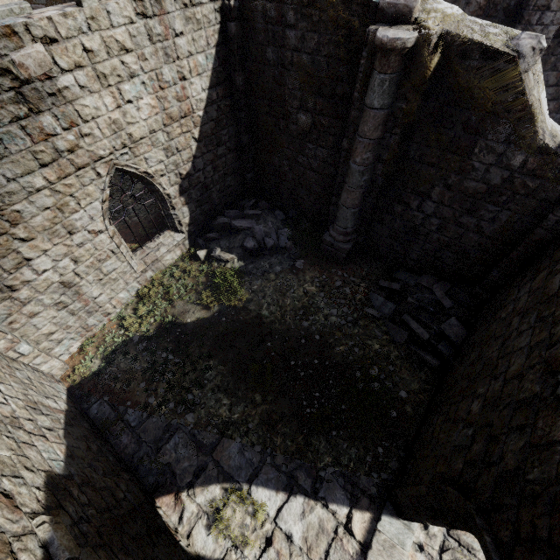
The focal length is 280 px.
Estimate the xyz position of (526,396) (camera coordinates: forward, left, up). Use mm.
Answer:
(3855, -3392, -1608)

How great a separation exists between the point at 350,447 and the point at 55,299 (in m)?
8.26

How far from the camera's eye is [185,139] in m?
7.96

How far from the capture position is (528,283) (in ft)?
19.1

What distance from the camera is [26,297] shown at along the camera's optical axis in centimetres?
654

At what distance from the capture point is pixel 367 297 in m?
9.05

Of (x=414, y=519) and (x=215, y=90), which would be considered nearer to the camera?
(x=414, y=519)

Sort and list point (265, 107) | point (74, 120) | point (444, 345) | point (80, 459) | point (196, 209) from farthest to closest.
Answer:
point (196, 209) → point (265, 107) → point (444, 345) → point (74, 120) → point (80, 459)

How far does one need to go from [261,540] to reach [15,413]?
529cm

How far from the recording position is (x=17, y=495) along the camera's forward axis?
125 inches

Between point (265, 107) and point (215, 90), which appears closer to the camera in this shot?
point (215, 90)

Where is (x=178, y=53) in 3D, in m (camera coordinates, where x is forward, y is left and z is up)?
(6.60, 2.38, 5.33)

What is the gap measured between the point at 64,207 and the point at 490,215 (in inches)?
390

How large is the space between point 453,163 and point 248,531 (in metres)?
9.30

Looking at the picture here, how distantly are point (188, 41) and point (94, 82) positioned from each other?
2550 mm

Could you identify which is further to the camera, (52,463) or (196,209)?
(196,209)

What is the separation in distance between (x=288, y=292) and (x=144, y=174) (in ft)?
17.6

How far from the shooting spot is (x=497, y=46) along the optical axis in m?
4.91

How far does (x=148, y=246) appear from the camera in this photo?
30.3 feet

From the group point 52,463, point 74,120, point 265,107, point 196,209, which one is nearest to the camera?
point 52,463

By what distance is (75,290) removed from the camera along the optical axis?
24.6ft

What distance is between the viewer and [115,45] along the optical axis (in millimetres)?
5562

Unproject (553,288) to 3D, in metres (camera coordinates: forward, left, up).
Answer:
(4.82, -4.71, -0.14)
